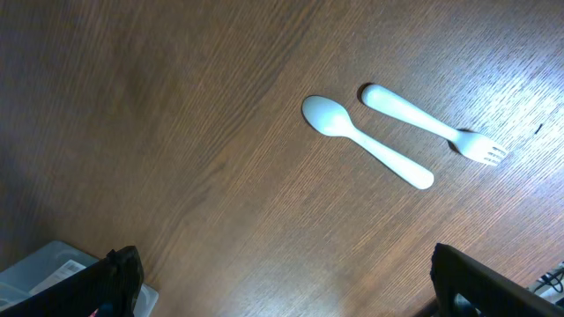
Determine if the spoon near (x=326, y=114) is positioned left of the end effector. Answer yes or no.
Answer: no
My fingers vs the fork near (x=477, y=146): how far apart, left to right? Tell me briefly.
Answer: About 7.6 in right.
How far forward must the end effector still travel before its fingertips draw level with the spoon near (x=326, y=114)? Tell me briefly.
Answer: 8.0 in along the approach axis.
Tell me the distance from the viewpoint to the fork. Tell me briefly.
Answer: 10.9 in, roughly.
